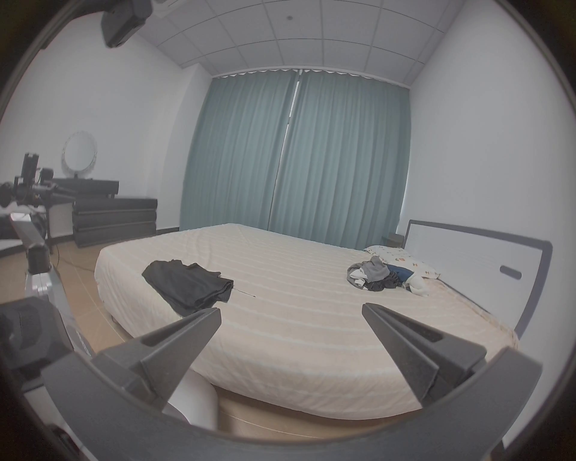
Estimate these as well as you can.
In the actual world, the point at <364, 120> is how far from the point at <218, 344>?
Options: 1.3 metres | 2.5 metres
2.5 metres
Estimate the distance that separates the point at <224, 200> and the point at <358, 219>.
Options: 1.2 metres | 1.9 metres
1.9 metres
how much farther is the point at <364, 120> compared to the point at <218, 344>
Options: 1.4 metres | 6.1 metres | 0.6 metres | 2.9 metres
1.4 metres
